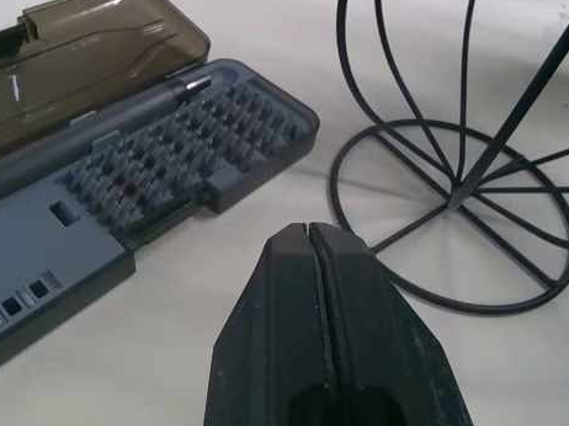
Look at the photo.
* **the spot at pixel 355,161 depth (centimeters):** 26.4
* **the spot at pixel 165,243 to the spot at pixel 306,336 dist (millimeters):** 166
